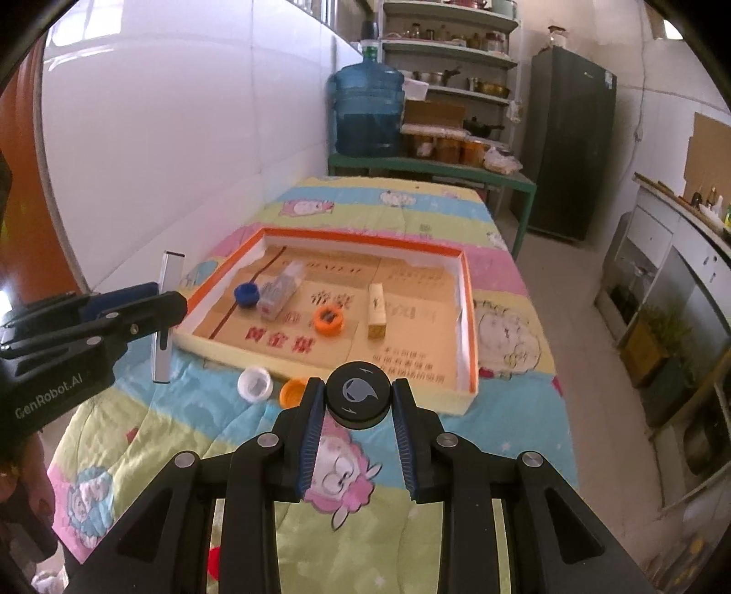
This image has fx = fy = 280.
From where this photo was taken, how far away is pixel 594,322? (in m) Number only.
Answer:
1.055
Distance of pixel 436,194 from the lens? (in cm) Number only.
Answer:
64.2
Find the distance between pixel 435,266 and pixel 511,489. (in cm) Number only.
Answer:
33.8
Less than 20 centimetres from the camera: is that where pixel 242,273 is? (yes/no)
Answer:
no
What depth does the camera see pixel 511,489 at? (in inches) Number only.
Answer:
2.4
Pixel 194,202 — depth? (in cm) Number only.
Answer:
37.3
